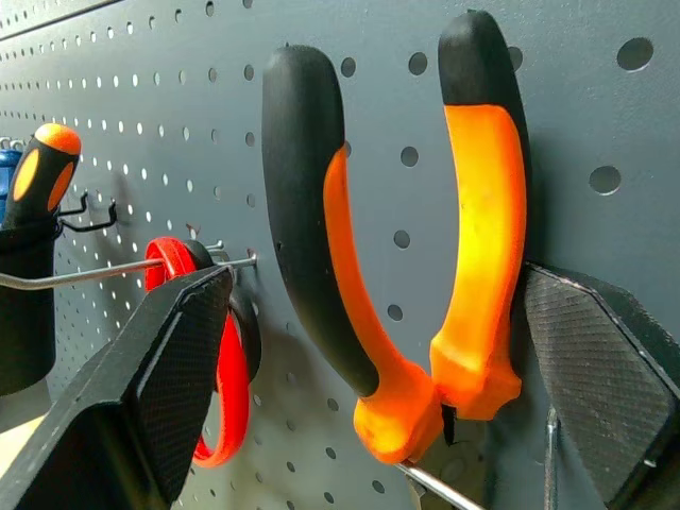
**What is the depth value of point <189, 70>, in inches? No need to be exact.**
It's about 7 in away.

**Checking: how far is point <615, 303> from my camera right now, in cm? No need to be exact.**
Roughly 7 cm from the viewpoint.

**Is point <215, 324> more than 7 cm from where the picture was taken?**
yep

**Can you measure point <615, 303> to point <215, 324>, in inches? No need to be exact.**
It's about 3 in.

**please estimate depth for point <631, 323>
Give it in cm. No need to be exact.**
Around 7 cm.

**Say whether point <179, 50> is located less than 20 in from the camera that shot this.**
yep

